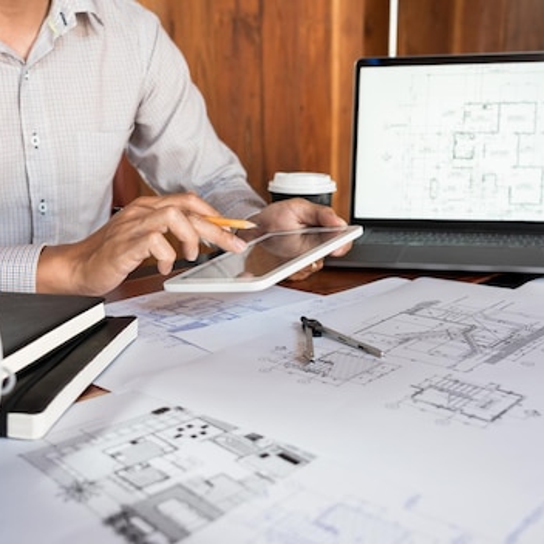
Question: Estimate the real-world distance between the white tablet located at 263,260 and the laptop keyboard located at 476,240. Use cm. Digits only.
Answer: 38.3

